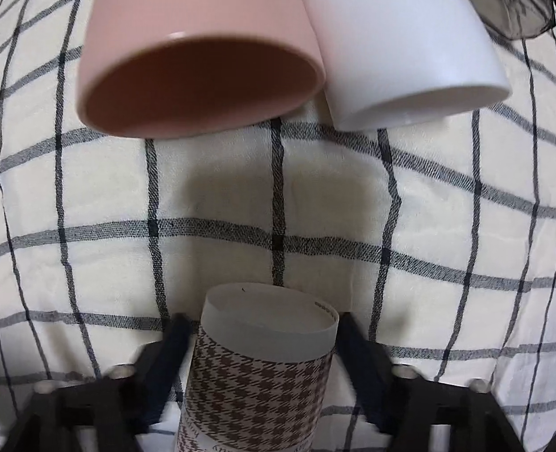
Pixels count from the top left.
Operator: What's the distance to pixel 439,275 from the camera position, in cm?
Robot: about 12.4 cm
Operator: What distance is pixel 357,432 from the camera at, in cm?
Robot: about 14.5 cm
Operator: Quick one: depth of pixel 242,215, in cm?
Robot: about 11.5 cm
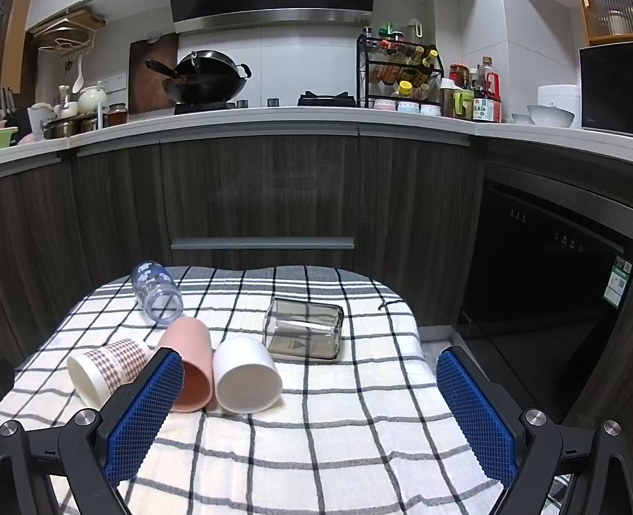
Operator: What's the distance to pixel 104,63 from the camera position, in cm?
Robot: about 109.2 cm
Operator: What distance is pixel 66,127 from the camera at, in cm?
Robot: about 106.3 cm
Operator: Quick one: depth of pixel 386,4, in cm?
Robot: about 107.1 cm
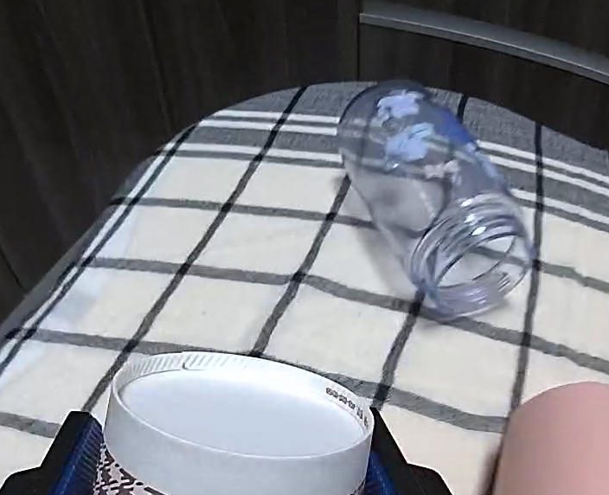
Operator: What's the distance to pixel 173,43 from the camera position, in cm?
Robot: about 86.0 cm
Operator: What distance is pixel 236,96 from the camera at, in cm?
Robot: about 89.3 cm
Operator: Quick one: depth of pixel 556,314, in cm?
Robot: about 25.4 cm
